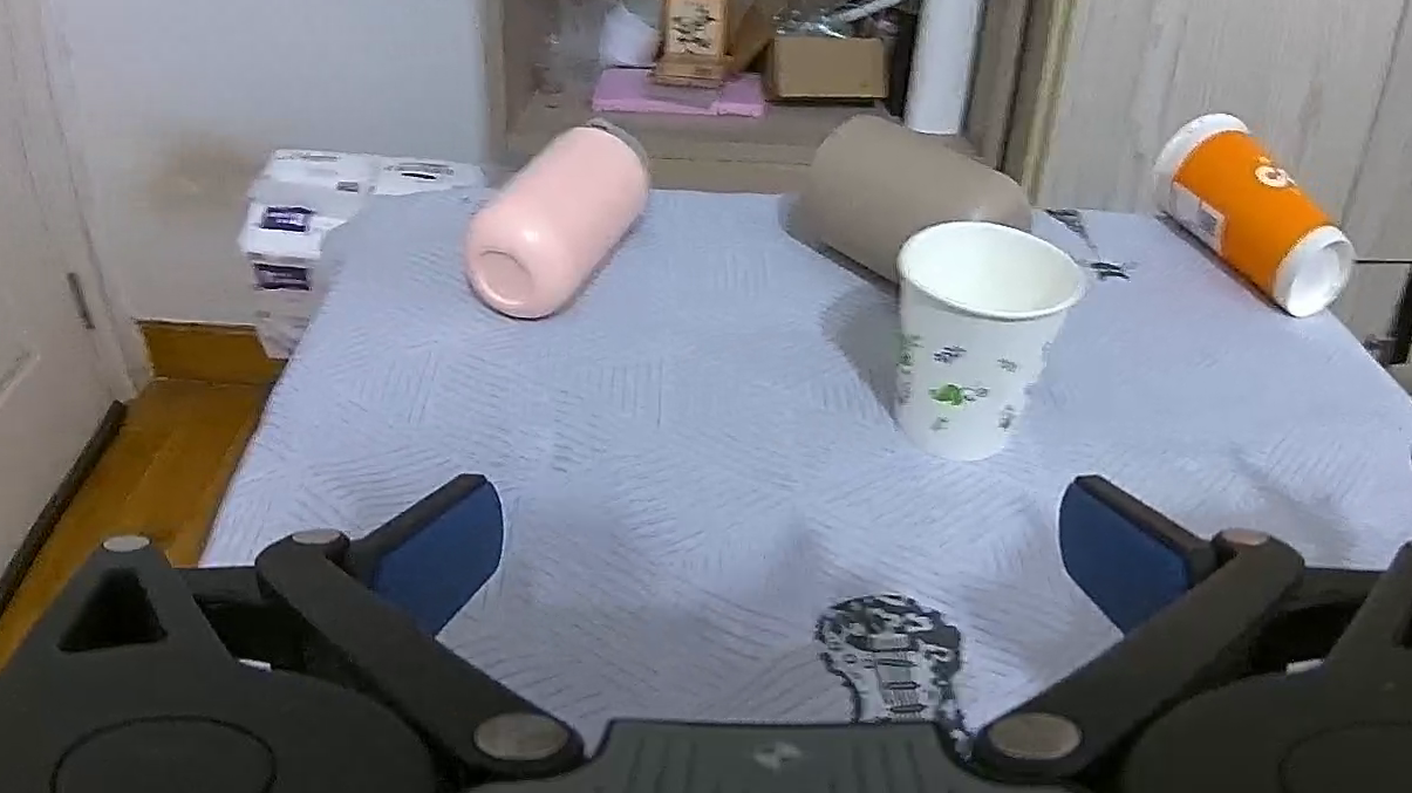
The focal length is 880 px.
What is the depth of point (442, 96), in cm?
110.5
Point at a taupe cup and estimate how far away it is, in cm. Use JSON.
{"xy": [907, 199], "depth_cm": 41.7}
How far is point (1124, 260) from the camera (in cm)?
50.2
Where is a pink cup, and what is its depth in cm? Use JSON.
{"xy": [554, 217], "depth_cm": 38.8}
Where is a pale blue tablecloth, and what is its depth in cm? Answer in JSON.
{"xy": [713, 423], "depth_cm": 35.3}
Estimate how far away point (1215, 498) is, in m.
0.33
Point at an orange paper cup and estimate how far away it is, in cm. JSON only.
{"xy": [1253, 211], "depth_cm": 47.5}
